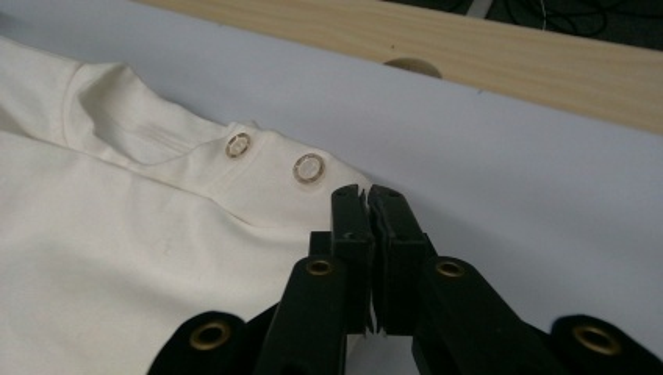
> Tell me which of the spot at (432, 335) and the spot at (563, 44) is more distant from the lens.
The spot at (563, 44).
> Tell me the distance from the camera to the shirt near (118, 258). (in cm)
13cm.
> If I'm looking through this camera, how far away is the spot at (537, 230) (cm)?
15cm.
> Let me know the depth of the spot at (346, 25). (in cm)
28cm.
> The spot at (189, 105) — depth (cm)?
22cm.
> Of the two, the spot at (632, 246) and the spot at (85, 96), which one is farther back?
The spot at (85, 96).
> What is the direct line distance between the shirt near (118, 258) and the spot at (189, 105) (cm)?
12cm.
